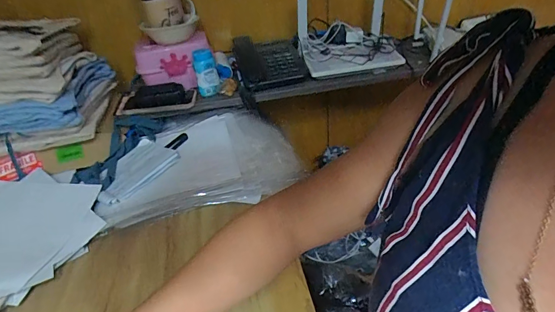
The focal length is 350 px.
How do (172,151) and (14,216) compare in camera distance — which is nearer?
(14,216)

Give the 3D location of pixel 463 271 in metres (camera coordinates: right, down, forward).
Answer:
(0.099, 0.062, 0.185)

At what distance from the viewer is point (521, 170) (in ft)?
0.573

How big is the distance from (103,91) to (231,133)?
0.317 meters

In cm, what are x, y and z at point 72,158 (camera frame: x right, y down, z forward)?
(-41.7, 0.6, 70.5)

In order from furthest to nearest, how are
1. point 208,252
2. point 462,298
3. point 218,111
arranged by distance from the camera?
point 218,111, point 208,252, point 462,298

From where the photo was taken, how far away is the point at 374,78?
829mm

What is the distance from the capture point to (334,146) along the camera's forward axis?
1.141 meters

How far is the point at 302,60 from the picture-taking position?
843mm

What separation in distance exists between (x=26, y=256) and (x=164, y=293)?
0.319 metres

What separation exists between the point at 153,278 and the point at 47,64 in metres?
0.426

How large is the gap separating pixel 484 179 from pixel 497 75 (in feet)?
0.196

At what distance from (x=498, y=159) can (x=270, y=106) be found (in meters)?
0.630

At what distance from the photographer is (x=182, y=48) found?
0.786m

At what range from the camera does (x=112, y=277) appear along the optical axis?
49.1 cm

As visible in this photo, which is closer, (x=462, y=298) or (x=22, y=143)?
(x=462, y=298)

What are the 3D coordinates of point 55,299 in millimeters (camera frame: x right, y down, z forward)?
(-297, 192, 463)

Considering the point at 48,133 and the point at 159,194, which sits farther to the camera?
the point at 48,133

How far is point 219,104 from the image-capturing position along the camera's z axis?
78.3 cm

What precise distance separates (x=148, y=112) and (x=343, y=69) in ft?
1.490

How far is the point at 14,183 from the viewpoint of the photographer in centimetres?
65.3

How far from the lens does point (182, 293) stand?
31.9 centimetres

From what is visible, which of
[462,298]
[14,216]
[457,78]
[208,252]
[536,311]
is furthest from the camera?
[14,216]
